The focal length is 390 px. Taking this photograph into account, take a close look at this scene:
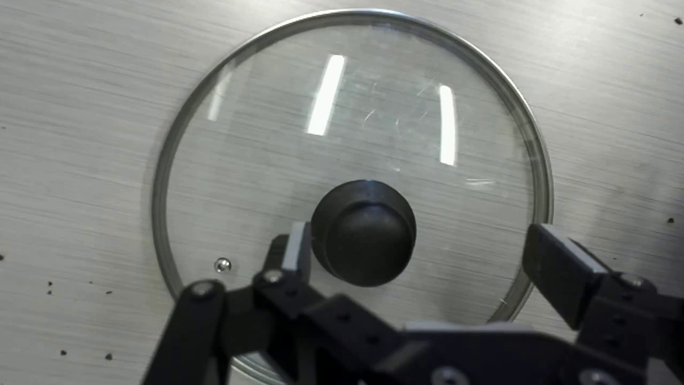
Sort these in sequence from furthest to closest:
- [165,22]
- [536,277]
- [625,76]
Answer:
[625,76] → [165,22] → [536,277]

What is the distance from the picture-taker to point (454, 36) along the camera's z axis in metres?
0.236

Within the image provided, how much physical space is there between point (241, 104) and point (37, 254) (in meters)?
0.161

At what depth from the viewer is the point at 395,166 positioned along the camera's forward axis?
0.815 ft

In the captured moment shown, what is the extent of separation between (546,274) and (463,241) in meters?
0.116

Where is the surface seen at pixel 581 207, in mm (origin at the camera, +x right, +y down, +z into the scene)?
(159, 9, 262)

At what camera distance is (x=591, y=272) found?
0.407 ft

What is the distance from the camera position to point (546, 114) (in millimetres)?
251

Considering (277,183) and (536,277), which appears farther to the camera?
(277,183)

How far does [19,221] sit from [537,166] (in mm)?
327

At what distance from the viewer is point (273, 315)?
108 millimetres

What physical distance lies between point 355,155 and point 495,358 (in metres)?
0.172

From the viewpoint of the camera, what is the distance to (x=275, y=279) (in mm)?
112

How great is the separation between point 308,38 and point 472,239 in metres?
0.165

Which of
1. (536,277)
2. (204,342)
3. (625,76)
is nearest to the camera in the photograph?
(204,342)

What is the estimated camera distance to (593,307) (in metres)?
0.096

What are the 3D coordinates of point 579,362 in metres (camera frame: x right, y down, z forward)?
(0.046, 0.033, 0.076)

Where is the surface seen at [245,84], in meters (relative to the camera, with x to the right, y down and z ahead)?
(-0.059, -0.066, 0.235)

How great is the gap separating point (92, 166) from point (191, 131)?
0.211 feet

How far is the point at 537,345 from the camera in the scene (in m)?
0.092

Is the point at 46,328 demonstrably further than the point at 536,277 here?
Yes

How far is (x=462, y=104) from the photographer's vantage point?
0.803 feet

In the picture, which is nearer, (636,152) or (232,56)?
(232,56)
